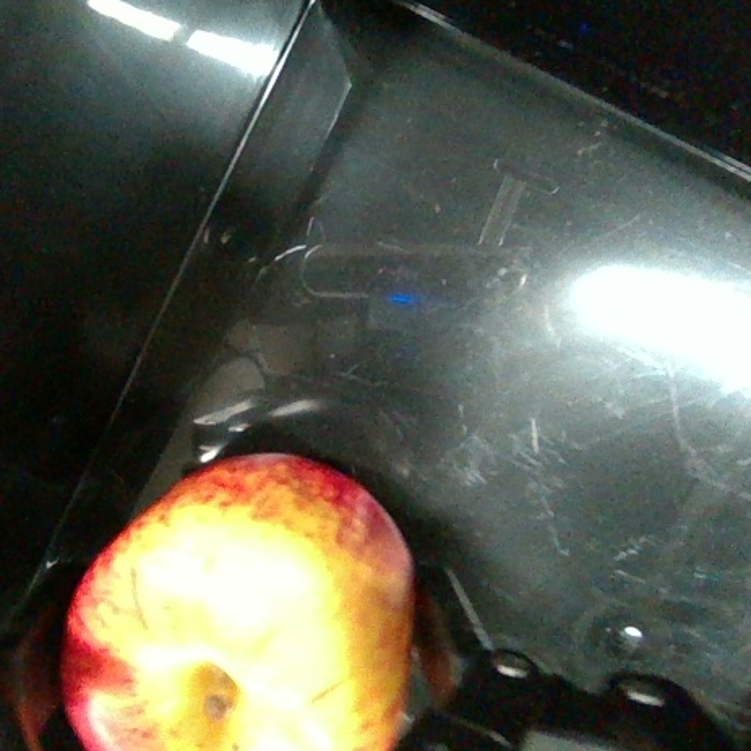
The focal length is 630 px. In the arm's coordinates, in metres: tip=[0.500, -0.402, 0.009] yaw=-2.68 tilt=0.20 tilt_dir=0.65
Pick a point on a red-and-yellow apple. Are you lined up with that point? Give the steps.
Red-and-yellow apple: at (240, 605)
Where the gripper would land: (251, 606)
Gap right in the image ~ 0.011 m
Gap up in the image ~ 0.027 m
Image right, in the arm's axes = (cos(yaw), sin(yaw)) = (cos(-2.68), sin(-2.68)) = (-0.895, -0.445)
Image up, in the arm's axes = (-sin(yaw), cos(yaw)) = (0.445, -0.895)
Move = gap right * image right + gap up * image up = 0.011 * (-0.895, -0.445) + 0.027 * (0.445, -0.895) = (0.002, -0.029) m
New position = tip + move = (0.500, -0.402) + (0.002, -0.029) = (0.502, -0.431) m
Length of the move = sqrt(0.002**2 + (-0.029)**2) = 0.029 m
Lined up (within 0.02 m)? 0.029 >= 0.02, so no
